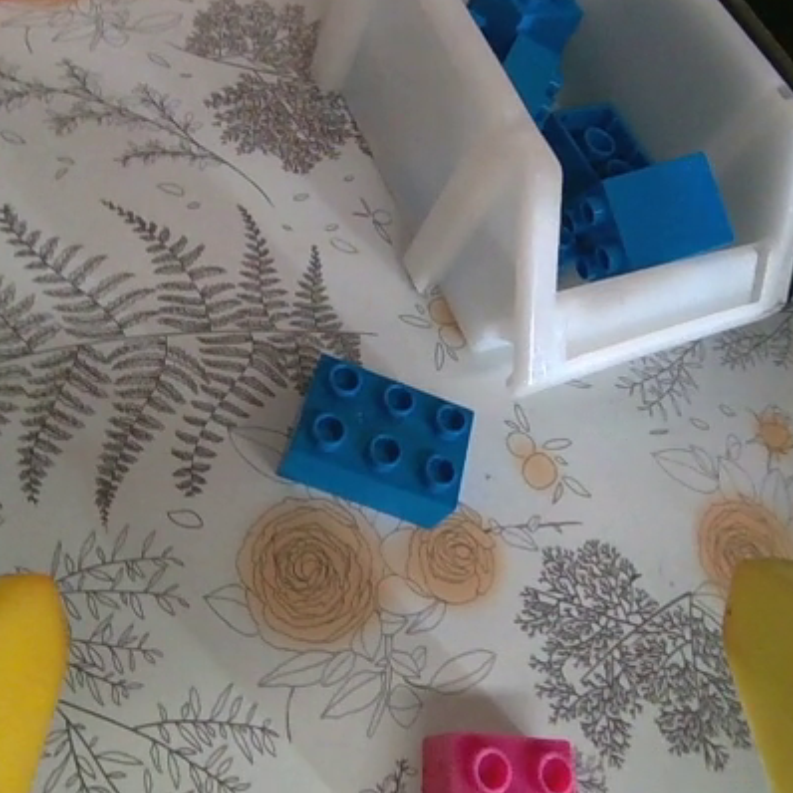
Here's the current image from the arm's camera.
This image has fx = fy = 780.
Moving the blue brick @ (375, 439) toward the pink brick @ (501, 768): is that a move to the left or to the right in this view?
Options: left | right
right
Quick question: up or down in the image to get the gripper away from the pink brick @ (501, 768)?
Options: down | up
up
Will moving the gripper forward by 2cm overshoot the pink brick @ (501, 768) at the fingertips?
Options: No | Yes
No
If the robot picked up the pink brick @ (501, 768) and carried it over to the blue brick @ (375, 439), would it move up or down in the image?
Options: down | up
up
